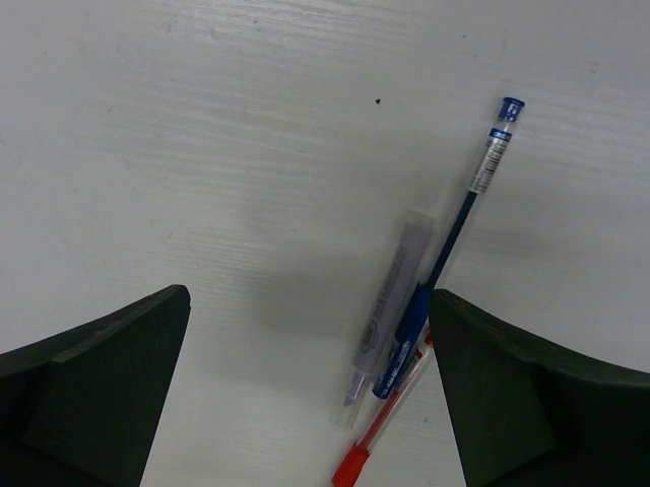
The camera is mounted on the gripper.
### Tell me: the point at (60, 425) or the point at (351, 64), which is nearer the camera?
The point at (60, 425)

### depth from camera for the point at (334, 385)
20.5cm

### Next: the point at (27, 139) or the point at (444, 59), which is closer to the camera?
The point at (444, 59)

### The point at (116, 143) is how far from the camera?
16.9cm

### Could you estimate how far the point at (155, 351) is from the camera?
12.1cm

